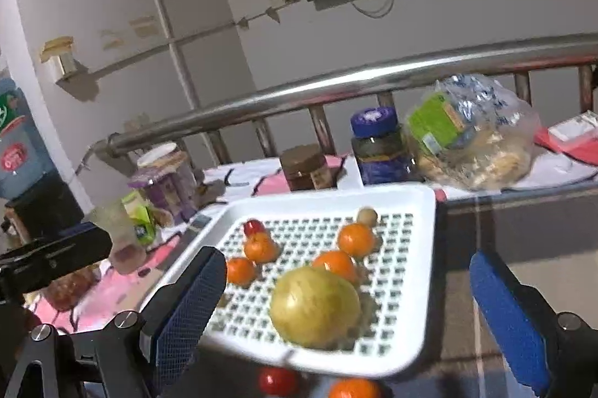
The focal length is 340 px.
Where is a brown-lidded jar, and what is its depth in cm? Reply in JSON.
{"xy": [303, 164], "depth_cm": 51.3}
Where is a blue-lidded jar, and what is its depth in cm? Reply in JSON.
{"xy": [379, 145], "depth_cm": 43.5}
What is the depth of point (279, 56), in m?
1.781
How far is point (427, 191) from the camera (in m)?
0.399
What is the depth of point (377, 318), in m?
0.280
